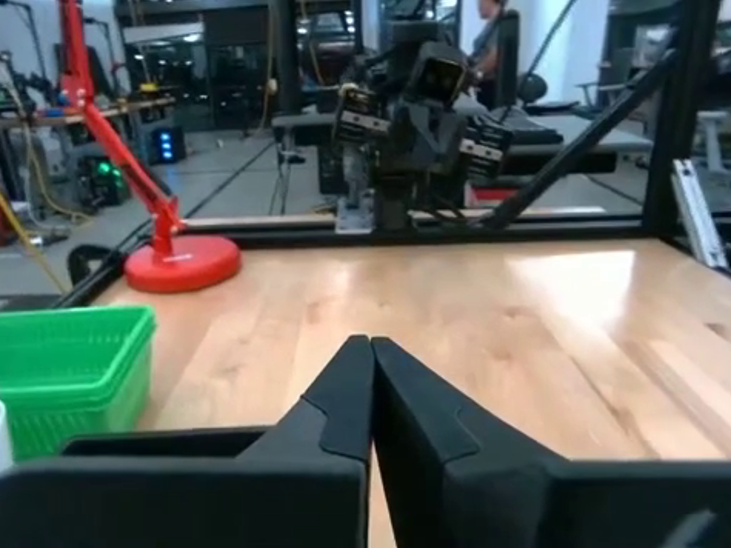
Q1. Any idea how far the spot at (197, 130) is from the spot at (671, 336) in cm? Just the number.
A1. 481

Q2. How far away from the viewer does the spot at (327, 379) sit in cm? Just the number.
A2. 8

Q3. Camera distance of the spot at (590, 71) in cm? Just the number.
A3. 469

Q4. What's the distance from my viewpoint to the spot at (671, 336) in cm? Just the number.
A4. 47

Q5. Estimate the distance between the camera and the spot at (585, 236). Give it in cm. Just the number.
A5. 73

